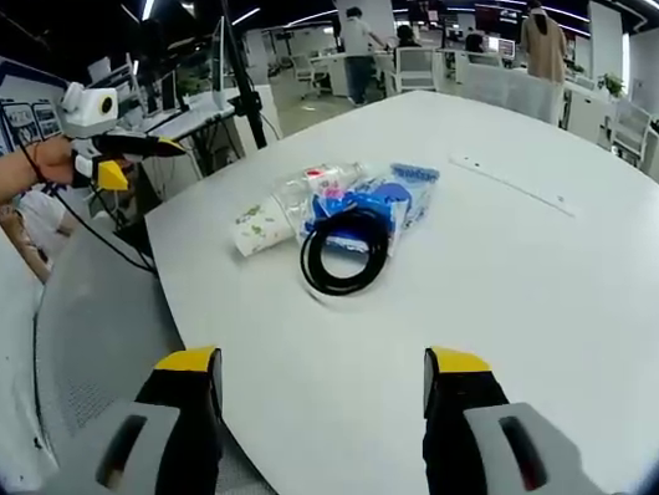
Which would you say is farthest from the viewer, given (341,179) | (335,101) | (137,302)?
(335,101)

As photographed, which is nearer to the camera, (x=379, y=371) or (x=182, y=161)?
(x=379, y=371)

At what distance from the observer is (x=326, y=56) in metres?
3.599

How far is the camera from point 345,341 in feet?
0.863

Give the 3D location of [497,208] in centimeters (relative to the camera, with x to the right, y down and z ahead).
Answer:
(28.2, -6.1, 37.0)

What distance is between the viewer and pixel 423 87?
7.839 feet

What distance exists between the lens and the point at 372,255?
31.5cm

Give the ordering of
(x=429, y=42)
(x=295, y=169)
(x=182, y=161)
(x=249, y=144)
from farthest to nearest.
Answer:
(x=429, y=42) > (x=249, y=144) > (x=182, y=161) > (x=295, y=169)

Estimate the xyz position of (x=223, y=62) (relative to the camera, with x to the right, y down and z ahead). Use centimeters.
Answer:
(-24.4, -42.8, 46.2)

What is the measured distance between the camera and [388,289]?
0.990ft

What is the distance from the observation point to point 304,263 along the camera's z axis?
1.063ft

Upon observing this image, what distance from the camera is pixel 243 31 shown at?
3.821 meters

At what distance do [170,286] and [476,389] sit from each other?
1.349 feet

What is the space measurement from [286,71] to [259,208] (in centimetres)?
542.0

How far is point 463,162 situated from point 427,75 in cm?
258.3

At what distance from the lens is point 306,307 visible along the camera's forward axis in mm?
301

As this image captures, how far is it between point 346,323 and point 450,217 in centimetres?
23.2

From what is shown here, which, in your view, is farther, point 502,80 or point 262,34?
point 262,34

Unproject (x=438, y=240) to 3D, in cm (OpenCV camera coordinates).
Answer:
(15.1, -0.8, 34.3)

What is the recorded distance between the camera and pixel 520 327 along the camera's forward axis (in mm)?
227

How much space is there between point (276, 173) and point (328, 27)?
5214mm

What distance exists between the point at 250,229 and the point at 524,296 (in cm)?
36.7
